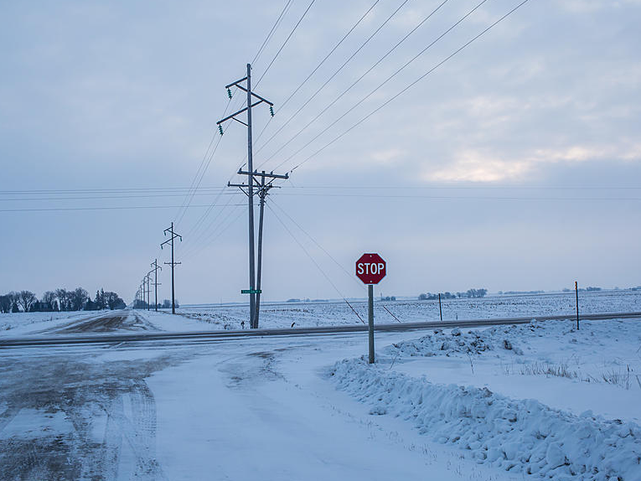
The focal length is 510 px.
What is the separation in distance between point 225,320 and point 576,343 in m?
41.3

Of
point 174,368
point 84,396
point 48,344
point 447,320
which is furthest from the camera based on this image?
point 447,320

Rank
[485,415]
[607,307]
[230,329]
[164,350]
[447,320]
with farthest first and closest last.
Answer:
[607,307]
[447,320]
[230,329]
[164,350]
[485,415]

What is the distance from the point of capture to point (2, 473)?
20.1ft

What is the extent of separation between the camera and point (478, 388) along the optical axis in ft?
27.4

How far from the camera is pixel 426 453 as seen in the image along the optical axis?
6820mm

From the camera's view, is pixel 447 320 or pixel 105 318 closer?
pixel 447 320

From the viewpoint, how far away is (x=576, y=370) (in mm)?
12247

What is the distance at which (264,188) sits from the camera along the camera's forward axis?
37221 millimetres

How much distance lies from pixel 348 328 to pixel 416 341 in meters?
14.1

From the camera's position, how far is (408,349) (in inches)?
655

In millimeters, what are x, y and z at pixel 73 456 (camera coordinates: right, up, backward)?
(-3253, -2843, -6778)

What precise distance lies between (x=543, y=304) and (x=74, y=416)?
8043 centimetres

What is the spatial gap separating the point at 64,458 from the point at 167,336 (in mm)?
22947

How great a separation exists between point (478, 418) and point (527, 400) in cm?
78

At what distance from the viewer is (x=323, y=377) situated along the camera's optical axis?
1345 centimetres

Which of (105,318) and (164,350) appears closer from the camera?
(164,350)

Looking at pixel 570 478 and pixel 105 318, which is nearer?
pixel 570 478

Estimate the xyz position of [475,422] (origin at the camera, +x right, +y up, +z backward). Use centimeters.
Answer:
(228, -268, -742)

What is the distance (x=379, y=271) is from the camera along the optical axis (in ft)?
44.2

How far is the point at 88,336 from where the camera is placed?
3024 cm

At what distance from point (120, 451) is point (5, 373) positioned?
33.0 ft

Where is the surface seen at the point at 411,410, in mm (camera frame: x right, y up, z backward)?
(1609, -2986, -8904)
